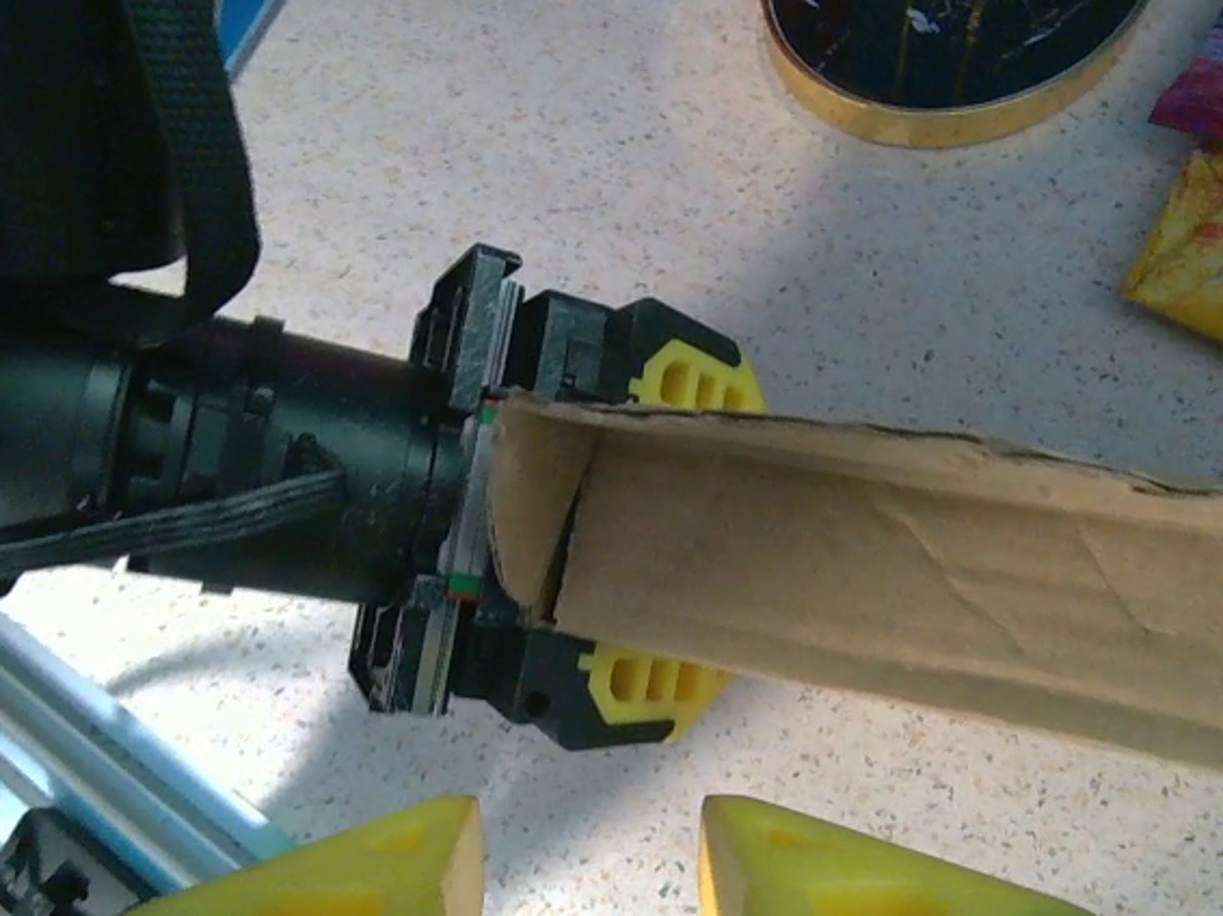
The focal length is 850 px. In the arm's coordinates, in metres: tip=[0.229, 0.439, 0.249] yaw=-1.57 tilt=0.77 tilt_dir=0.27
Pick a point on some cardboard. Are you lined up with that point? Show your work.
Cardboard: pixel (995, 582)
Where the gripper would land if lowered vertically: (748, 789)
Offset right in the picture ≈ 0.058 m
Offset up in the picture ≈ 0.039 m
Picture right, in the arm's axes = (cos(yaw), sin(yaw)) = (cos(-1.57), sin(-1.57)) = (0.001, -1.000)
Picture up, in the arm's axes = (-sin(yaw), cos(yaw)) = (1.000, 0.001)
Move = offset right · picture right + offset up · picture up = 0.058 · (0.001, -1.000) + 0.039 · (1.000, 0.001) = (0.039, -0.058) m
Goal = tip + move = (0.229, 0.439) + (0.039, -0.058) = (0.268, 0.381) m
Distance to move = √(0.039² + (-0.058)²) = 0.070 m
Lined up (within 0.02 m)? 0.070 ≥ 0.02, so no
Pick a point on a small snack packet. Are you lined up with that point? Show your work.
Small snack packet: pixel (1202, 268)
Where the gripper would land if lowered vertically: (748, 789)
Offset right in the picture ≈ 0.168 m
Offset up in the picture ≈ 0.173 m
Picture right, in the arm's axes = (cos(yaw), sin(yaw)) = (cos(-1.57), sin(-1.57)) = (0.001, -1.000)
Picture up, in the arm's axes = (-sin(yaw), cos(yaw)) = (1.000, 0.001)
Move = offset right · picture right + offset up · picture up = 0.168 · (0.001, -1.000) + 0.173 · (1.000, 0.001) = (0.173, -0.168) m
Goal = tip + move = (0.229, 0.439) + (0.173, -0.168) = (0.402, 0.271) m
Distance to move = √(0.173² + (-0.168)²) = 0.241 m
Lined up (within 0.02 m)? 0.241 ≥ 0.02, so no
